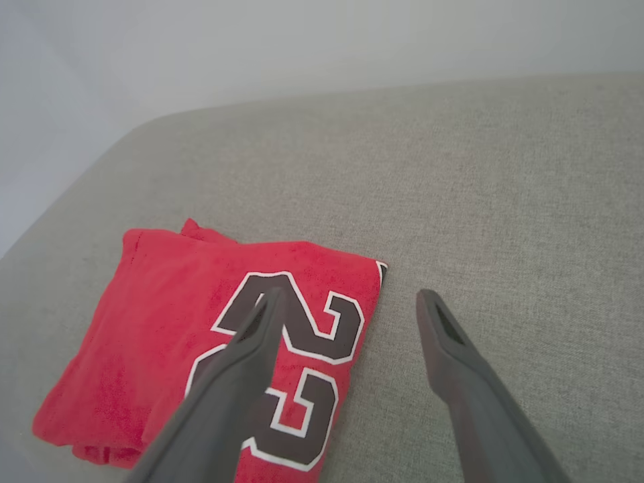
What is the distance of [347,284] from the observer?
0.20 metres

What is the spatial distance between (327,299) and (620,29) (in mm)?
547

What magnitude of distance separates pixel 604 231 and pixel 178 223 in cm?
36.9

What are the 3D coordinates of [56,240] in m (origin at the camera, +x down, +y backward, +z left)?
(-0.001, -0.453, 0.352)

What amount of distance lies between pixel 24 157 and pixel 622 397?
46.92 inches

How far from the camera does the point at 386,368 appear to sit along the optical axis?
0.627 feet

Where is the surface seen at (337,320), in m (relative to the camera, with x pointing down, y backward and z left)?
(0.045, -0.189, -0.009)

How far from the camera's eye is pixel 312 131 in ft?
1.23

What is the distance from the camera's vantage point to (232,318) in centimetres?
19.6

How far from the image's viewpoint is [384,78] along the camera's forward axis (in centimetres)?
59.1

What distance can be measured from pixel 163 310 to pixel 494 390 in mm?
216

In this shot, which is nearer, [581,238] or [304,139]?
[581,238]

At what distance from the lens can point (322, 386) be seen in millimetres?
171

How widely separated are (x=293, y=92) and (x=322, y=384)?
0.66 m

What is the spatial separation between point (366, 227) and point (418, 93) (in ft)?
0.66

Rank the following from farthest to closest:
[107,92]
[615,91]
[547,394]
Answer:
1. [107,92]
2. [615,91]
3. [547,394]

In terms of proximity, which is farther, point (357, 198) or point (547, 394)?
point (357, 198)

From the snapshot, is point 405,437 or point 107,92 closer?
point 405,437

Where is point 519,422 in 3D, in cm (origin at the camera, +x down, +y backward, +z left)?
(3.4, -5.9, -3.7)

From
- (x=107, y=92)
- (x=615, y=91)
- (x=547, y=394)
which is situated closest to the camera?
(x=547, y=394)

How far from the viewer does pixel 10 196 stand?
33.64 inches

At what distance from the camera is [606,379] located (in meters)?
0.15

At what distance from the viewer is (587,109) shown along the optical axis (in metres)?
0.26
